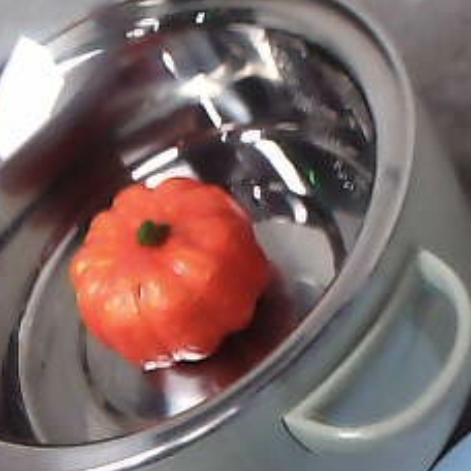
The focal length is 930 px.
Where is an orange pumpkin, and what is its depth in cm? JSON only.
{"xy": [168, 267], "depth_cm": 37.0}
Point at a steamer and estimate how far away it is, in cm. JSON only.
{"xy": [405, 329], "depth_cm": 30.6}
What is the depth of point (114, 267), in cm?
37.8
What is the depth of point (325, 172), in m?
0.439
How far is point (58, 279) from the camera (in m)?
0.460
